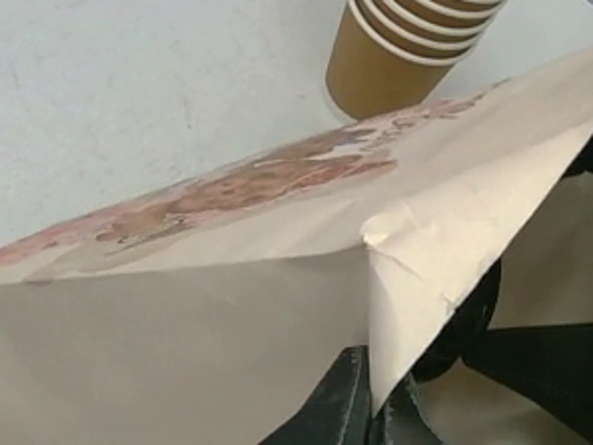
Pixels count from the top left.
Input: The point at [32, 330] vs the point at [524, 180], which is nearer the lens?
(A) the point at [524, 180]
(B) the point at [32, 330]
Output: A
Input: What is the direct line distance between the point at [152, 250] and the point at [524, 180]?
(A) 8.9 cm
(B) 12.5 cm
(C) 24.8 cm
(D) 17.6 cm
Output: A
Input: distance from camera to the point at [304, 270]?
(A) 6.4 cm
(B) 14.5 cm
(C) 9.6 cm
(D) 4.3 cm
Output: B
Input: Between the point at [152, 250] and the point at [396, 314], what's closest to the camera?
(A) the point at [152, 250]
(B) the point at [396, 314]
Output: B
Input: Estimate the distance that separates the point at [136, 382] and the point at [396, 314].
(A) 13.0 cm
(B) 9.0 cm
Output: B
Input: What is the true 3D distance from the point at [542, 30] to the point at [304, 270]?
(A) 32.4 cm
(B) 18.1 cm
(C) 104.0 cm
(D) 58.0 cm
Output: D
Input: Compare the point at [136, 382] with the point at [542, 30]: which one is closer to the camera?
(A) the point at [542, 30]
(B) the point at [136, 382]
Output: B
